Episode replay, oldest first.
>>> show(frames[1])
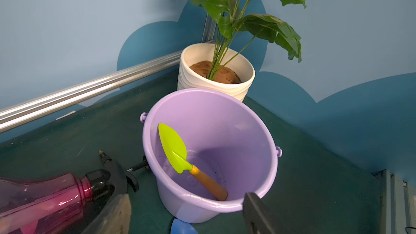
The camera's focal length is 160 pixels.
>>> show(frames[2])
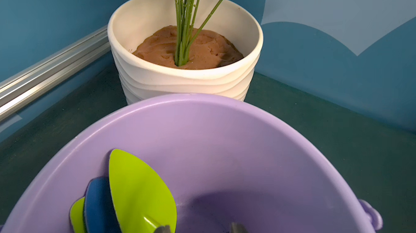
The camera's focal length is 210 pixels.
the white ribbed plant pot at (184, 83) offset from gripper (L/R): 1.7 cm to the left
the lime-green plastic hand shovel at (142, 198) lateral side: left
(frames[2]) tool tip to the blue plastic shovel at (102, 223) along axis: 3.5 cm
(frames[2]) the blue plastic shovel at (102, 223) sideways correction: 7.1 cm to the left
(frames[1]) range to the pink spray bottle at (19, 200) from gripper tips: 26.6 cm
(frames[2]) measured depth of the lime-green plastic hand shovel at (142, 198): 16.5 cm
